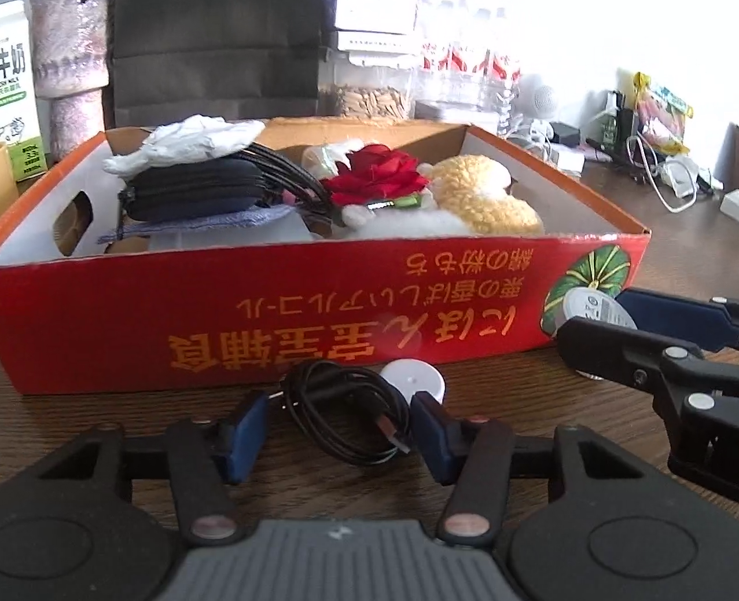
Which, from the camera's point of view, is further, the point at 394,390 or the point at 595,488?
the point at 394,390

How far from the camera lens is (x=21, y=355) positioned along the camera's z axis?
13.8cm

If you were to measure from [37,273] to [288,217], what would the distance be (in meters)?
0.131

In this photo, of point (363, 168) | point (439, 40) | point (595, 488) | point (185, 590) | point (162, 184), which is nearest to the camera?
point (185, 590)

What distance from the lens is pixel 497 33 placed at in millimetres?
550

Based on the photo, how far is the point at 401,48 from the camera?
0.433 metres

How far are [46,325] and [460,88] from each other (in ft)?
1.978

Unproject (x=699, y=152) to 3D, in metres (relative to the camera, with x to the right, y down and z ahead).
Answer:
(0.813, -0.352, 0.780)

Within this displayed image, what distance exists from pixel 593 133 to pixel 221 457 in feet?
2.719

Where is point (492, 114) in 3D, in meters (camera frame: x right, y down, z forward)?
(0.166, -0.245, 0.523)

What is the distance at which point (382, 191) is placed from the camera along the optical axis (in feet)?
0.730

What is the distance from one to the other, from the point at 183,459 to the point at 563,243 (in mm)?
169

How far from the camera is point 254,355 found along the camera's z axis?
169mm

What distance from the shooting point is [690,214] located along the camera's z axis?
1.665 feet

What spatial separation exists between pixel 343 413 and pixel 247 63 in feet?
1.445

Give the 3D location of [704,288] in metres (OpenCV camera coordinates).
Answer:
(0.314, -0.010, 0.313)

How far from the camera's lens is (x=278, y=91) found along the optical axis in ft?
1.525

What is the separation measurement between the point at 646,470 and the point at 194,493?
87 mm

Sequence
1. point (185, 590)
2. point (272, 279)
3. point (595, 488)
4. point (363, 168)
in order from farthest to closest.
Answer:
1. point (363, 168)
2. point (272, 279)
3. point (595, 488)
4. point (185, 590)

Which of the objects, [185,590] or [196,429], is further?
[196,429]

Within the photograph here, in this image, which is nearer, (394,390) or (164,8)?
(394,390)

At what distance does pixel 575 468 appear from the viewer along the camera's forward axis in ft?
0.247

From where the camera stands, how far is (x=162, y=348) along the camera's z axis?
15.4cm
